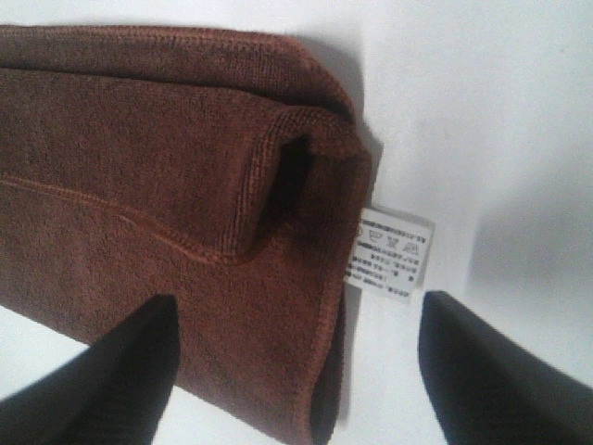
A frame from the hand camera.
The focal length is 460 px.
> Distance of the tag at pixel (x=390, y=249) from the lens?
5.8 in
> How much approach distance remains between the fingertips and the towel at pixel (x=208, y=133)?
1.9 in
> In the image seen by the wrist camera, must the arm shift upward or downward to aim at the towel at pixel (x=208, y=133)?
Up
